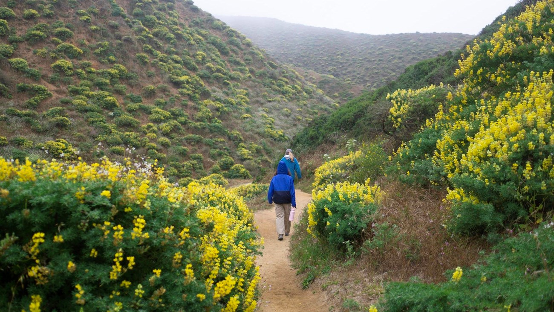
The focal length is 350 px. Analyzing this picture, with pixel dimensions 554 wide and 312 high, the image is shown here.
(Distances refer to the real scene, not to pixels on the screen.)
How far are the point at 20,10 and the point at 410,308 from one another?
3325 cm

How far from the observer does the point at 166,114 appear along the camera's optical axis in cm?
2578

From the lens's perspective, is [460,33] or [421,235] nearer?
[421,235]

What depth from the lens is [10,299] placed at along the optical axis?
238cm

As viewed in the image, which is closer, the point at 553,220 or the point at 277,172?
the point at 553,220

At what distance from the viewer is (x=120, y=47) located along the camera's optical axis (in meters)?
29.0

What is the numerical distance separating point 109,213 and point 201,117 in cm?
2555

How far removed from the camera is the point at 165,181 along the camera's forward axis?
12.9 ft

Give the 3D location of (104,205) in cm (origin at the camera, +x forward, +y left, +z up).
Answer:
(284, 140, -40)

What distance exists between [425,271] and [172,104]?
2593 cm

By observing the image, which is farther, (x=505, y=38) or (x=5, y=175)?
(x=505, y=38)

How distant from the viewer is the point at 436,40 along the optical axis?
5356 cm

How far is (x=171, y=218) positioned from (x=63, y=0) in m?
34.1

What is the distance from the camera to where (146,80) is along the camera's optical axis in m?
28.4

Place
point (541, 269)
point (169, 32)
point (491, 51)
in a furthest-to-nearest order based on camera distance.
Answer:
point (169, 32)
point (491, 51)
point (541, 269)

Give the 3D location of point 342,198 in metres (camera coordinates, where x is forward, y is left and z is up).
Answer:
(5.95, -1.11, -0.71)

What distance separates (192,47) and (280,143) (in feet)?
48.1

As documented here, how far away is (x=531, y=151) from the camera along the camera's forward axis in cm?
409

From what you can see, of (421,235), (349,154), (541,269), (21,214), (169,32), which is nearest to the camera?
(21,214)

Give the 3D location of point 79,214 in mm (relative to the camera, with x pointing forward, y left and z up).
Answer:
(2604, 1461, -436)

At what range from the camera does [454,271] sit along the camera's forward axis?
370 centimetres

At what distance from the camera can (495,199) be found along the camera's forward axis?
13.7 ft

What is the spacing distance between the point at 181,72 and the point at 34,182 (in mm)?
30097
